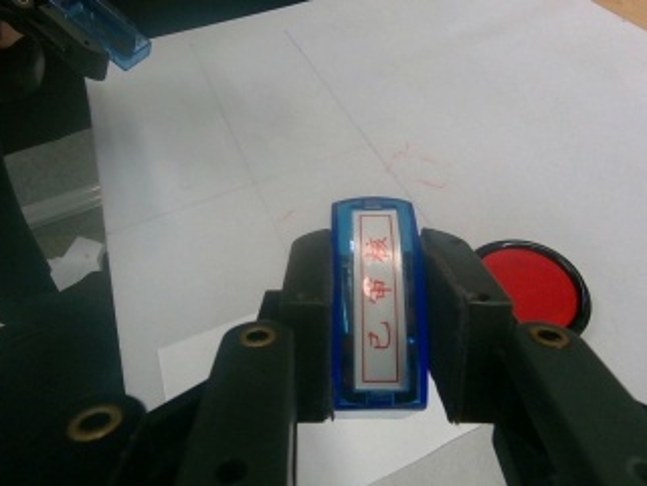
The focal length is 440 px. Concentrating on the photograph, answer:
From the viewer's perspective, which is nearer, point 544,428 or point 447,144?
point 544,428

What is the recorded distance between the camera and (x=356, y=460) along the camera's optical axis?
201 mm

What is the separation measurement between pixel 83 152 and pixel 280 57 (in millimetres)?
1332

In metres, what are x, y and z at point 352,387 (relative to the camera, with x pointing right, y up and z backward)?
(0.006, -0.027, -0.081)

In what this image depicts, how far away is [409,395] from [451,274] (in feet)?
0.078

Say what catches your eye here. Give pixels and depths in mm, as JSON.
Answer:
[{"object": "cap", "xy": [100, 31], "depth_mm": 254}, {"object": "blue stamp", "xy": [377, 308], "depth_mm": 86}]

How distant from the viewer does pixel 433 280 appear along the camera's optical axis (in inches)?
3.41

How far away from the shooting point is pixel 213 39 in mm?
446

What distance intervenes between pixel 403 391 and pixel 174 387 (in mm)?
183

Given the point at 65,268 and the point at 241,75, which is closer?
the point at 241,75

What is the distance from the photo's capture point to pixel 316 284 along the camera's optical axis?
0.265 feet

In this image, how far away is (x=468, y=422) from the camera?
0.078 metres

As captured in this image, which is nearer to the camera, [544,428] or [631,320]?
[544,428]

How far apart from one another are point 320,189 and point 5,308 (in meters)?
0.255

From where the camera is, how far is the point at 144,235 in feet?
0.980

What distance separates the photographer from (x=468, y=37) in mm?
411

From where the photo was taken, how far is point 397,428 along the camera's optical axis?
0.207m

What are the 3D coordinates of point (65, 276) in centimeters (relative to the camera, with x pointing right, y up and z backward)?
(-65.5, -8.5, -112.9)
